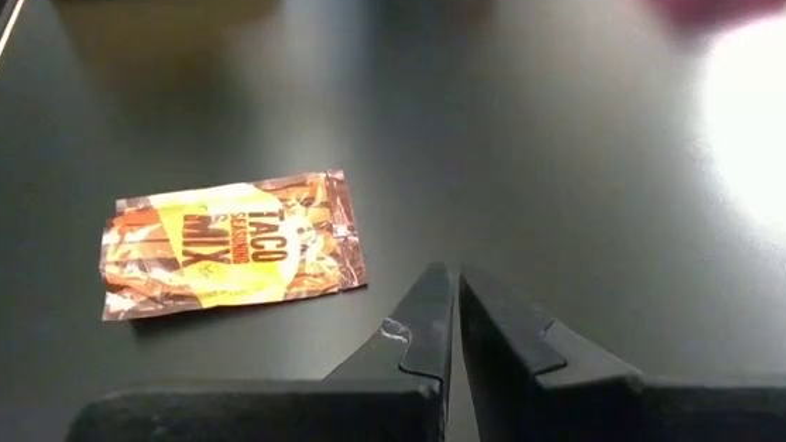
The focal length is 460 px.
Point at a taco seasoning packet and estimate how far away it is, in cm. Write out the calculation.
Location: (250, 243)
Endpoints: (100, 264), (354, 229)
Size in pixels = √((354 − 100)² + (264 − 229)²) = 256 px
Actual size ≈ 12.5 cm
Depth = focal length × actual size ÷ size in pixels = 460 × 12.5 ÷ 256 = 22.5 cm
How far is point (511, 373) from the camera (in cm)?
6.9
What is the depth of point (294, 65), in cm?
33.7
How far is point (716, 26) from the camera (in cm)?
37.7
